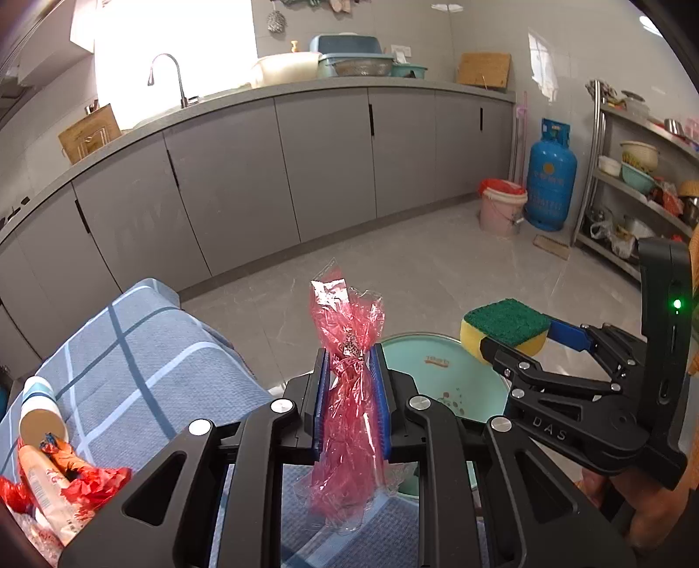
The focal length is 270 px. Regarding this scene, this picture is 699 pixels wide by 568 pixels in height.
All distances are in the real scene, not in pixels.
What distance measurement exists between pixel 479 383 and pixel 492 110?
1722 mm

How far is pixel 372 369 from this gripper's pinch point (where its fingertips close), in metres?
0.03

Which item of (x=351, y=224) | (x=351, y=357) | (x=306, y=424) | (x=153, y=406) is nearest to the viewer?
(x=306, y=424)

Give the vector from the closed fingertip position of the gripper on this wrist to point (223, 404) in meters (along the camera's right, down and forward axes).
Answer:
(-0.095, 0.056, 0.049)

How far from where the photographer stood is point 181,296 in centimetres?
104.3

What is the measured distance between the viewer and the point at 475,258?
1.13m

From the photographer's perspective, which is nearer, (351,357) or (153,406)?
(351,357)

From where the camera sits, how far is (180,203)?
0.83m

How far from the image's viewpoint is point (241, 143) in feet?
2.73

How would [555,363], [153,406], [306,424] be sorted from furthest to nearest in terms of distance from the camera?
[555,363]
[153,406]
[306,424]

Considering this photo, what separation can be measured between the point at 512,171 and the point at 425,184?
0.86 meters

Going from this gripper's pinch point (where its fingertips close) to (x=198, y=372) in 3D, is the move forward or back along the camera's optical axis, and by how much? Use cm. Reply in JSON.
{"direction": "forward", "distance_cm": 7.3}

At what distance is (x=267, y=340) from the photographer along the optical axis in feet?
2.88

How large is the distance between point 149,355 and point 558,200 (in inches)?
68.75

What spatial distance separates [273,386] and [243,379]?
585mm

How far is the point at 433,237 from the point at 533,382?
4.134 feet

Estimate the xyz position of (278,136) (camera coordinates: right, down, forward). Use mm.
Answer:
(-255, -566, 883)

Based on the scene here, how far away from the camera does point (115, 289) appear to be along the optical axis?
835mm

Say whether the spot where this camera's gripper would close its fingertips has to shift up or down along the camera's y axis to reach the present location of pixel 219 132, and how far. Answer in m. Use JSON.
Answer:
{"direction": "up", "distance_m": 0.582}

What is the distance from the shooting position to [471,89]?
1092 millimetres

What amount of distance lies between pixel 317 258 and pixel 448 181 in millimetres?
890

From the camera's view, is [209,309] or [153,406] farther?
[209,309]

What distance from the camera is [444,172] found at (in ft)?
4.43

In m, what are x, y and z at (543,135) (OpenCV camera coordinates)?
(1.138, -0.876, 1.060)

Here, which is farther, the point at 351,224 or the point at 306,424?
the point at 351,224

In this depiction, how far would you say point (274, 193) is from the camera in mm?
1004

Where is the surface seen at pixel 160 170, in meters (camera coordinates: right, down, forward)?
(-0.661, -0.415, 0.727)
